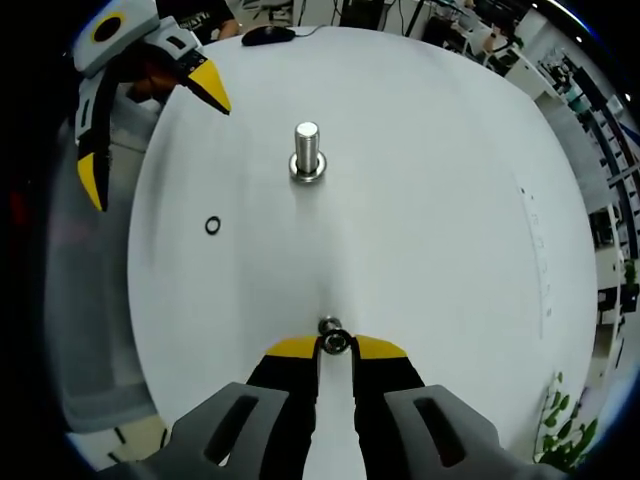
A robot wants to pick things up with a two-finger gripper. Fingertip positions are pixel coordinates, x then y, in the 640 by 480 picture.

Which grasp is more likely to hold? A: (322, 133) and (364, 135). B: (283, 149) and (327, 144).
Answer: B

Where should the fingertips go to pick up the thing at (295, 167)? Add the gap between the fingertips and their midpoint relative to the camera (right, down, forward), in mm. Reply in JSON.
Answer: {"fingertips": [[283, 154], [330, 153]], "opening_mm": 40, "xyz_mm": [-18, -78, 169]}

